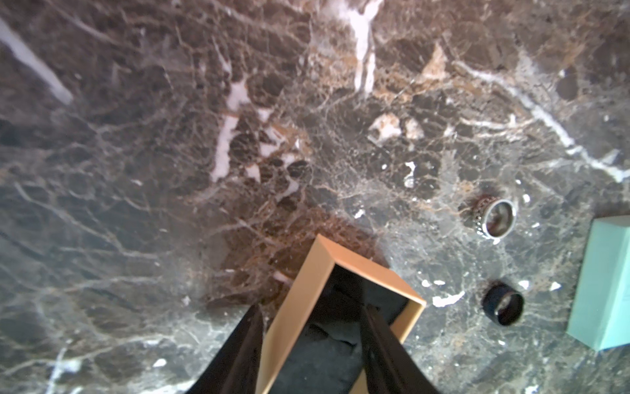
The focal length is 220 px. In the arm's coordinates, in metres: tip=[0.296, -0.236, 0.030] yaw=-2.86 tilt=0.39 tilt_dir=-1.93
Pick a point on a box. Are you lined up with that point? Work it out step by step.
Box: at (329, 255)
Where the gripper would land: (309, 316)
Error right in the image ≈ 0.008 m
Error up in the image ≈ 0.027 m
Image right, in the arm's axes = (cos(yaw), sin(yaw)) = (cos(-2.86), sin(-2.86)) = (-0.961, -0.278)
Image up, in the arm's axes = (-sin(yaw), cos(yaw)) = (0.278, -0.961)
Move = error right × image right + error up × image up = 0.008 × (-0.961, -0.278) + 0.027 × (0.278, -0.961) = (0.000, -0.028) m
New position = tip + move = (0.296, -0.236) + (0.000, -0.028) = (0.296, -0.264) m
Distance to move = √(0.000² + (-0.028)²) = 0.028 m
Lined up (within 0.02 m)? 0.028 ≥ 0.02, so no
